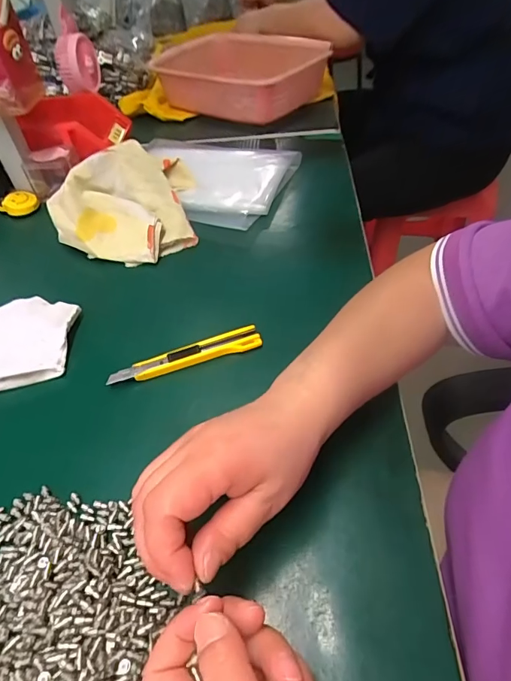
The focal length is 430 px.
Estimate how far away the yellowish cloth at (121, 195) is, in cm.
51.0
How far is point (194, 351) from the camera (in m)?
0.374
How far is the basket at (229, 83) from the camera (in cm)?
76.9
